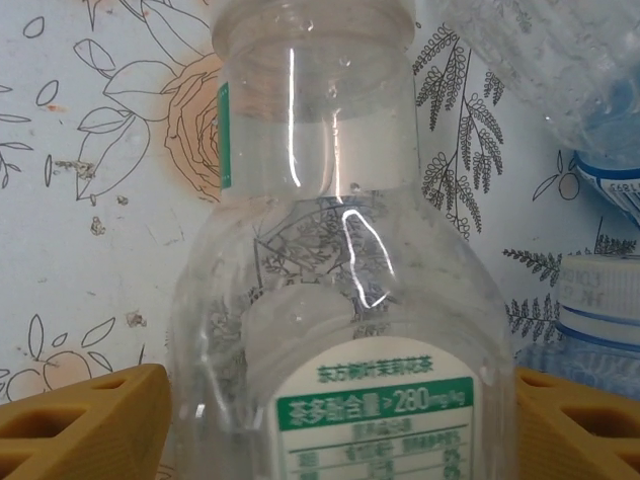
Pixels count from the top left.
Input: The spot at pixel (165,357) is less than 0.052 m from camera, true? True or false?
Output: False.
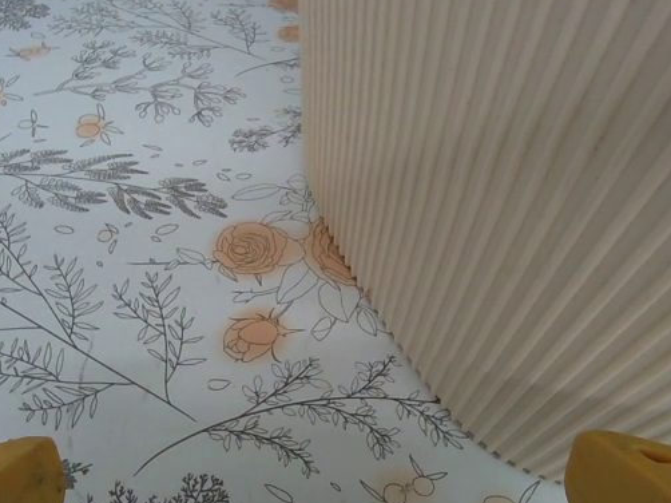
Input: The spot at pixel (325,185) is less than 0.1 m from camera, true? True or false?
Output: False.
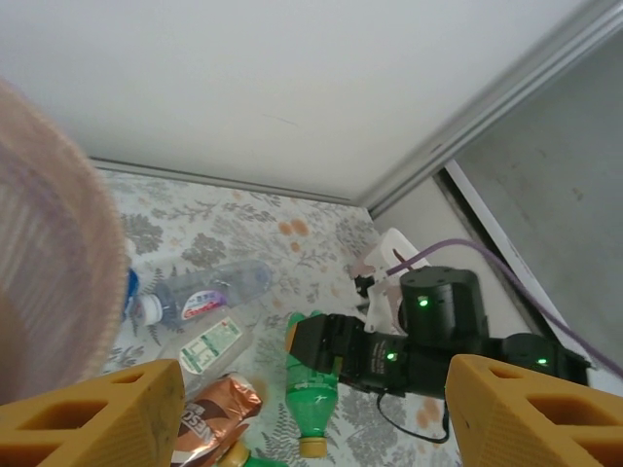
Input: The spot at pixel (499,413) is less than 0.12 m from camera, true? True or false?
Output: True.
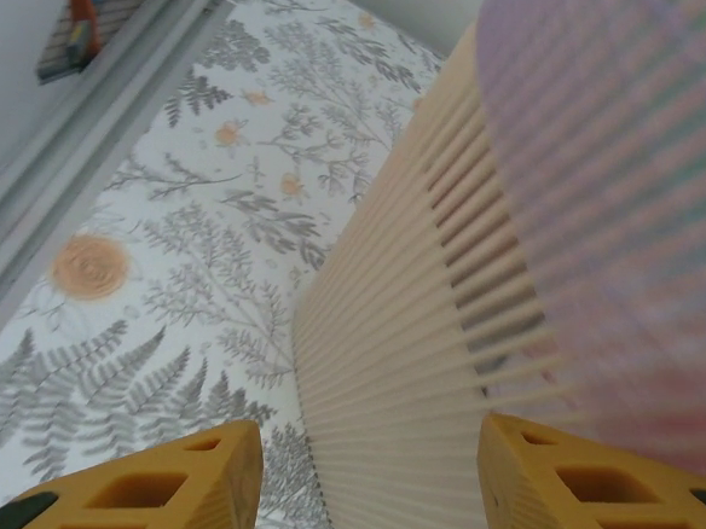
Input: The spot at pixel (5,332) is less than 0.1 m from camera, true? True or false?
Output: False.
